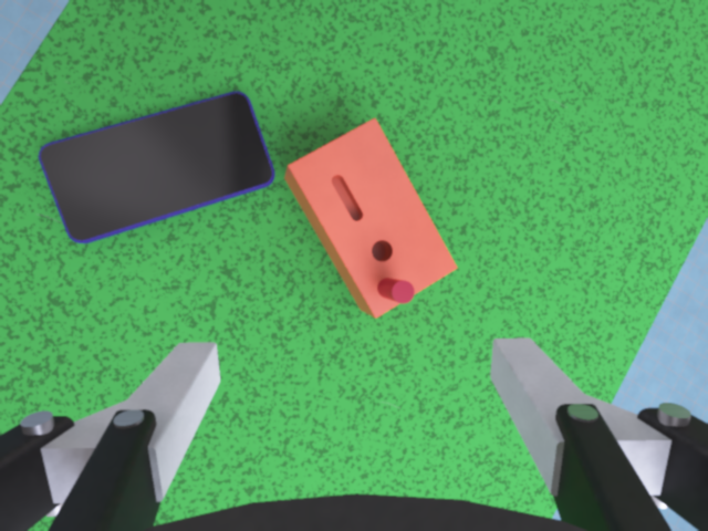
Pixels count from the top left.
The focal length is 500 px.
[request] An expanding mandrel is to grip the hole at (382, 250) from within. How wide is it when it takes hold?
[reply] Roughly 14 mm
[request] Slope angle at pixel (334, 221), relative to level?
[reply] Roughly 0°
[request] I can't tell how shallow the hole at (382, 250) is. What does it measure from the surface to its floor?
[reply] Roughly 21 mm
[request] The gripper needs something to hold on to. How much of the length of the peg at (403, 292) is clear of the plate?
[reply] Roughly 38 mm
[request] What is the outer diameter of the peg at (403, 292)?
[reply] Roughly 14 mm
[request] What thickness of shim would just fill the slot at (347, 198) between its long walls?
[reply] Roughly 8 mm
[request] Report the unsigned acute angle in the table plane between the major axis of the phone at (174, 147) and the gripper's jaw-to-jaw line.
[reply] Roughly 18°
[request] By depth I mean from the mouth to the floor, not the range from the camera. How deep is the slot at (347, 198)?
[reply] Roughly 13 mm
